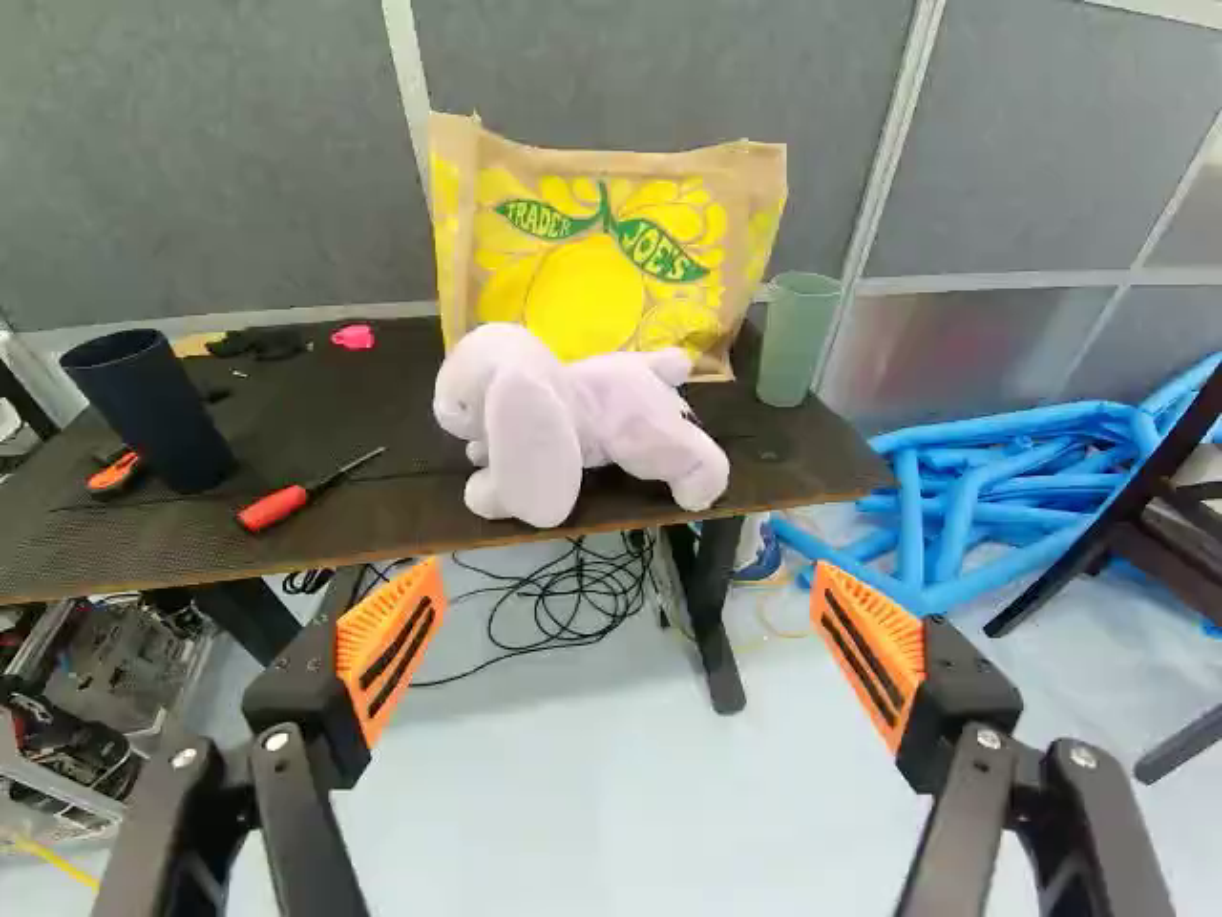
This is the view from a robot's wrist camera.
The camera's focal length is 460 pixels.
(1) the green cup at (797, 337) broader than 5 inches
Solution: No
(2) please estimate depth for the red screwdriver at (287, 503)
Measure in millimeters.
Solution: 496 millimeters
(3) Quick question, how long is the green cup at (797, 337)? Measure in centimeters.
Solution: 18.0 centimeters
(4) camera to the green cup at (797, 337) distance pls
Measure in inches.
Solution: 23.6 inches
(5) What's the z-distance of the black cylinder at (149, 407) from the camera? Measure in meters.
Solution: 0.458 meters
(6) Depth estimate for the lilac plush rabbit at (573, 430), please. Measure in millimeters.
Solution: 434 millimeters
